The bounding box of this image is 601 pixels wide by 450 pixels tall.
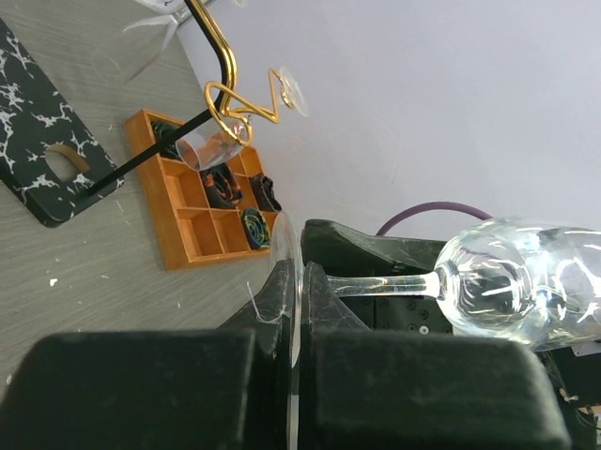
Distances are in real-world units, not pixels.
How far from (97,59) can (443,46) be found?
2.100 ft

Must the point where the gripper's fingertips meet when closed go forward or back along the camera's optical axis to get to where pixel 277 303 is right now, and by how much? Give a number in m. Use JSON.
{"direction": "back", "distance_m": 0.053}

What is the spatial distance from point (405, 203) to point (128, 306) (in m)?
0.586

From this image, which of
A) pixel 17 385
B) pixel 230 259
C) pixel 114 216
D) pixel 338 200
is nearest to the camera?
pixel 17 385

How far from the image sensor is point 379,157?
0.811m

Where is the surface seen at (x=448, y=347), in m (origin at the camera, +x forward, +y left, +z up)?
(0.034, -0.014, -0.011)

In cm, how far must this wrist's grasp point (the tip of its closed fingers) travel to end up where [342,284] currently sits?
2.9

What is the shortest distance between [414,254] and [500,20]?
27.21 inches

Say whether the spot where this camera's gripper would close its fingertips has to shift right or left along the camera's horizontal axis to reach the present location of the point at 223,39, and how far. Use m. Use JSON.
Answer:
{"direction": "left", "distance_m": 0.072}

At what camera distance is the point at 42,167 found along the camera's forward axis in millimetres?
429

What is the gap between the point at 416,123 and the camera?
30.42 inches

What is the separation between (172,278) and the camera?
567 mm

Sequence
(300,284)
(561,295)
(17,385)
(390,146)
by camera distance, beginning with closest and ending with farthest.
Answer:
(17,385) < (300,284) < (561,295) < (390,146)

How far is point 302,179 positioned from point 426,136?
0.292 metres

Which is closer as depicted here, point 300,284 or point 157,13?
point 300,284

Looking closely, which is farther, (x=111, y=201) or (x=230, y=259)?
(x=230, y=259)

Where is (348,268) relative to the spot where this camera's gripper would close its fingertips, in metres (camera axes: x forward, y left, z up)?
(0.059, -0.030, -0.007)

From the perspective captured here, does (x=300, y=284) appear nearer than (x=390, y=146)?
Yes

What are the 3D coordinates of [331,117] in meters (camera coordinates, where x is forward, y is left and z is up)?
(0.829, -0.071, 0.246)

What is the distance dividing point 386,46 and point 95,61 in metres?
0.553

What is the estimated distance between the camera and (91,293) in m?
0.444

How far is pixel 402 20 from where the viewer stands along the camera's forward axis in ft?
2.440

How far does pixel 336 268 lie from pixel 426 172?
0.644 m

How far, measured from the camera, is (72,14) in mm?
590

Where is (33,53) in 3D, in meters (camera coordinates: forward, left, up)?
(0.499, 0.366, 0.237)

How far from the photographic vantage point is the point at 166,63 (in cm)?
78.0

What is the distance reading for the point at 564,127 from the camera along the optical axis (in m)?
0.684
